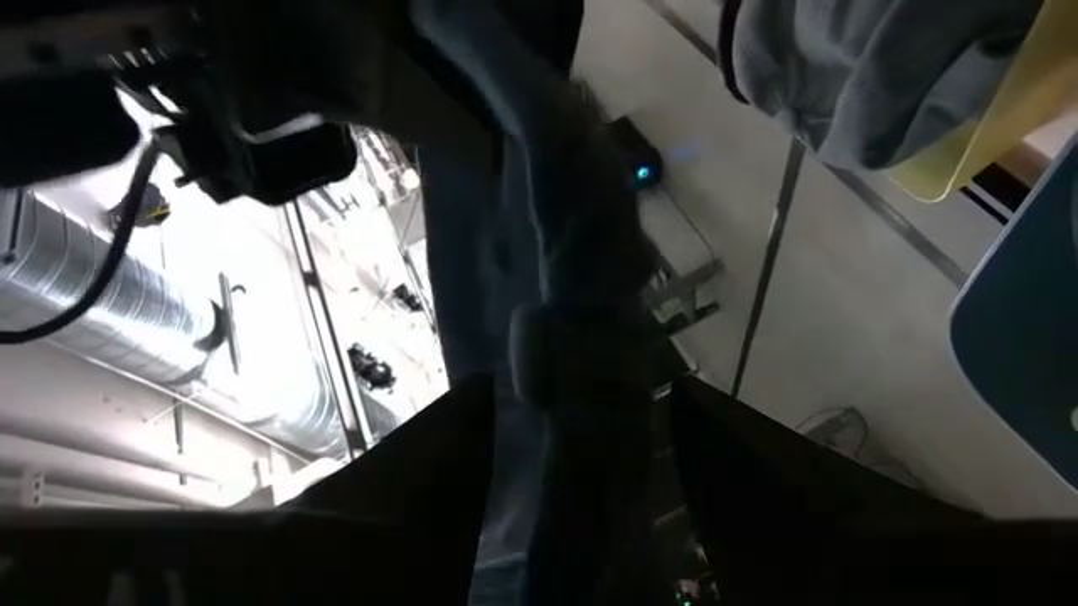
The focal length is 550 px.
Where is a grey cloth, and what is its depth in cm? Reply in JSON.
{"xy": [869, 73], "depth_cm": 27.3}
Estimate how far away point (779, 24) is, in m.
0.330
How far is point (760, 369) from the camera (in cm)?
371.7
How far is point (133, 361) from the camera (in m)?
2.159
